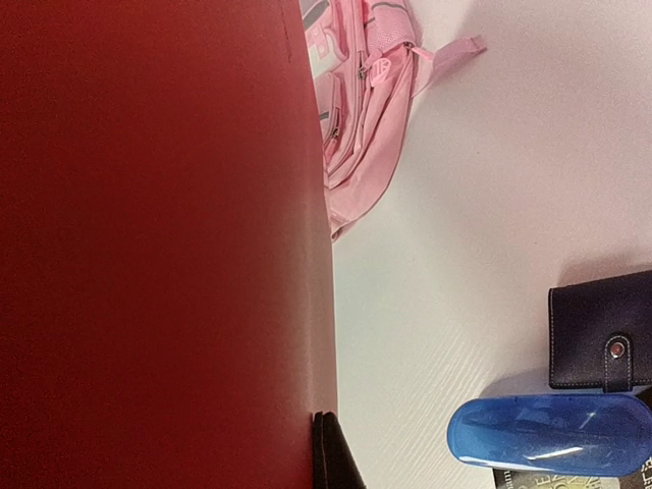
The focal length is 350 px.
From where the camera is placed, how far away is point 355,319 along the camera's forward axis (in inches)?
16.08

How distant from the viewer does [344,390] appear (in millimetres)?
394

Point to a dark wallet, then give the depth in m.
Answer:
(601, 326), 0.179 m

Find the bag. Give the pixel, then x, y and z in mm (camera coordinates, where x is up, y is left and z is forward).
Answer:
(357,112), at (161, -47, 404)

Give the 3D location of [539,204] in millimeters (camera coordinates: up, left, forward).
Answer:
(34, -183, 251)

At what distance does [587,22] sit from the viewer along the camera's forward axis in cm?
21.4

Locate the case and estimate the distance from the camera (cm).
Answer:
(545,433), 17.8 cm

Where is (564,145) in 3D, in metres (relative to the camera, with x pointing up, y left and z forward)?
(0.084, -0.206, 0.236)

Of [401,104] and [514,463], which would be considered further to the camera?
[401,104]

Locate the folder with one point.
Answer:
(153,245)

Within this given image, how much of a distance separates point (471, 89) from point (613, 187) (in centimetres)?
18.7

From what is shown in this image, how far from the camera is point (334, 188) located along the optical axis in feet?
1.348

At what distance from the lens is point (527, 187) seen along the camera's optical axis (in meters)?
0.262

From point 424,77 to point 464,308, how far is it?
27.2cm

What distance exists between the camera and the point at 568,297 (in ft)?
0.670

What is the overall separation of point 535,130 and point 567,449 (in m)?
0.257

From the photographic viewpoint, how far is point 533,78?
0.869ft

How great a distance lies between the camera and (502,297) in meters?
0.265

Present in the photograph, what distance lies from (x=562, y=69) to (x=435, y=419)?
1.133 feet

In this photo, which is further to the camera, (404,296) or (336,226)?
(336,226)

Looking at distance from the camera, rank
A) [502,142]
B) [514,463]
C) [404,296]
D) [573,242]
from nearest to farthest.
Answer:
[514,463] → [573,242] → [502,142] → [404,296]
